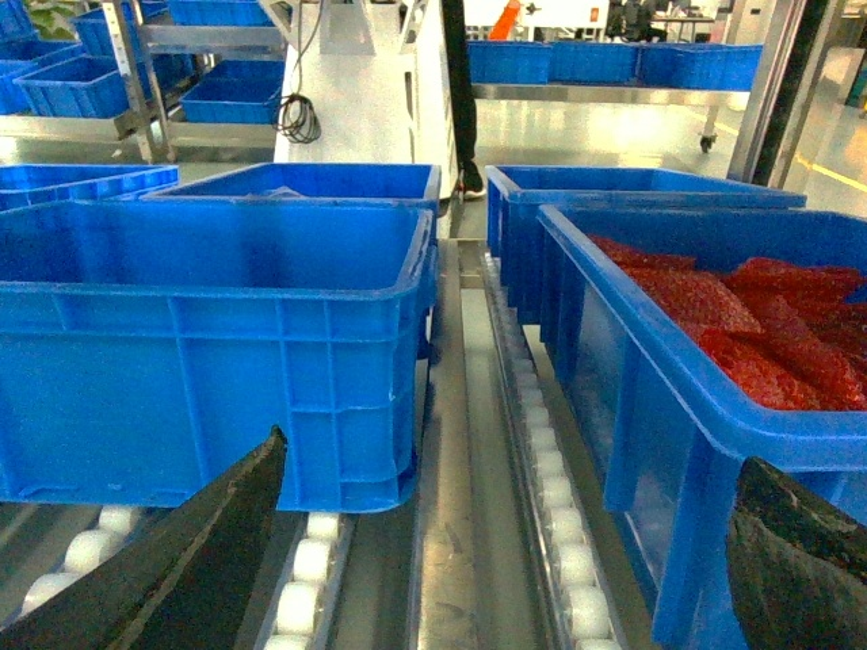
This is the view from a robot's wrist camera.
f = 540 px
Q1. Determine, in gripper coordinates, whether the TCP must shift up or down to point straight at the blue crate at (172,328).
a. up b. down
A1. b

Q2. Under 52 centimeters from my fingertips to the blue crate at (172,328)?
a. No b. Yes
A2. b

